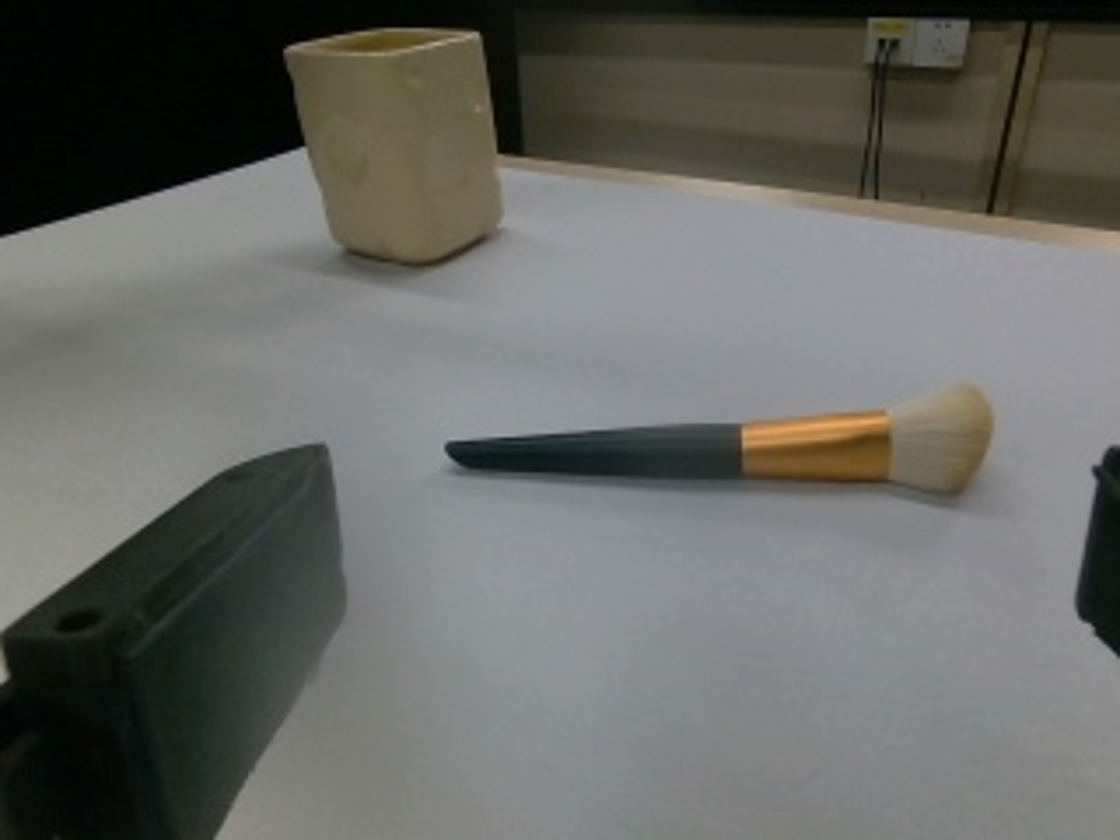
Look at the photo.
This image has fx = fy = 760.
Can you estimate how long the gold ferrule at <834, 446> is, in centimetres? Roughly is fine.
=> about 5 centimetres
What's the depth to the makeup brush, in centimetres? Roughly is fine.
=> about 23 centimetres
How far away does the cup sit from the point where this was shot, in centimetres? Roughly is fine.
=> about 36 centimetres
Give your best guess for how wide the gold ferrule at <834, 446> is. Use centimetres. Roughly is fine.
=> about 2 centimetres
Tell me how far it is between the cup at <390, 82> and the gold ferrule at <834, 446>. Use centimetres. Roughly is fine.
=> about 28 centimetres
